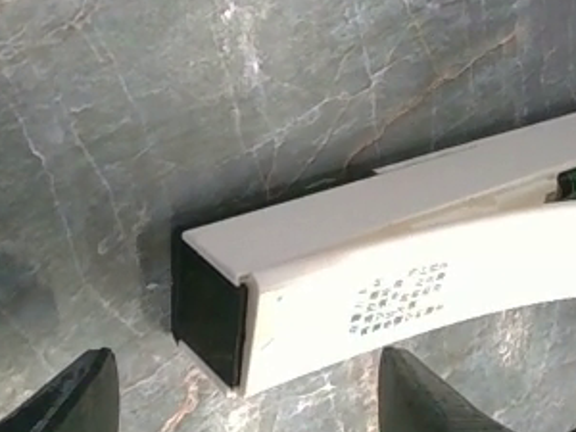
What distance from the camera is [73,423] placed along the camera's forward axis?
0.108m

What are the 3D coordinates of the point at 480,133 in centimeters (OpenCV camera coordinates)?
(4.9, -2.1, 21.5)

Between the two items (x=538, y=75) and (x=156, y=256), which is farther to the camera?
(x=538, y=75)

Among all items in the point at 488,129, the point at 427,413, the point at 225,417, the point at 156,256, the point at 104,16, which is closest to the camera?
the point at 427,413

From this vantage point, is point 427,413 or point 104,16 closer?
point 427,413

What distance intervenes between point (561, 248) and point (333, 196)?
0.054 metres

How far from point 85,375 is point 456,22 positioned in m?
0.117

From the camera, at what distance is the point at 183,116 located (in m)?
0.154

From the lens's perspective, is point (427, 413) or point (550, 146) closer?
point (427, 413)

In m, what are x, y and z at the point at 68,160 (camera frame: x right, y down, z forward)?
(-0.038, -0.009, 0.142)

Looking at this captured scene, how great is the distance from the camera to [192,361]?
18.0 centimetres

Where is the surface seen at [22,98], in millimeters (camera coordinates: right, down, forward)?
(-43, -19, 132)

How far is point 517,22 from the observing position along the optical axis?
8.11 inches

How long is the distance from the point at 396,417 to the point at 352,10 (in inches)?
3.31

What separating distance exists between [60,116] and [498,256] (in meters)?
0.096

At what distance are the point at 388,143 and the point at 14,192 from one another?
0.089 m

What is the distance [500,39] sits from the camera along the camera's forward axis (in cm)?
20.4

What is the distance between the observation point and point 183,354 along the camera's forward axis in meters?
0.177

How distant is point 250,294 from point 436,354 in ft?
0.374

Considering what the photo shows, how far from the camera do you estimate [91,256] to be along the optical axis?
15.2 cm

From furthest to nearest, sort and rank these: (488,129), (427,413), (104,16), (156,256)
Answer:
(488,129)
(156,256)
(104,16)
(427,413)

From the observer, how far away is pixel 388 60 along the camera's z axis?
18.3cm

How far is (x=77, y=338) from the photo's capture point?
0.158m
